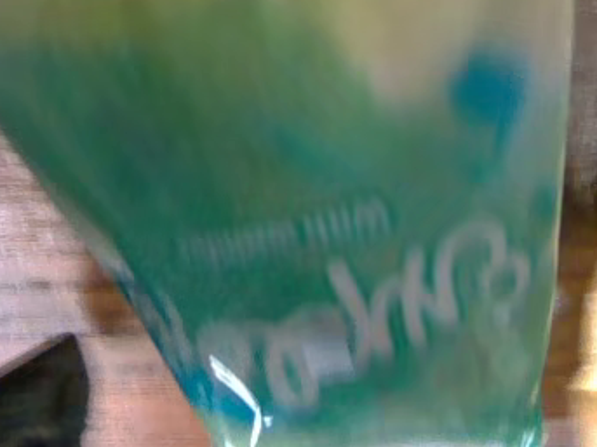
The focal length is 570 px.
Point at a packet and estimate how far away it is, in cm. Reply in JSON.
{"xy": [265, 72], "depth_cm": 7.0}
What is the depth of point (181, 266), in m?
0.084
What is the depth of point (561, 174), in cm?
8.8
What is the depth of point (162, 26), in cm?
6.7
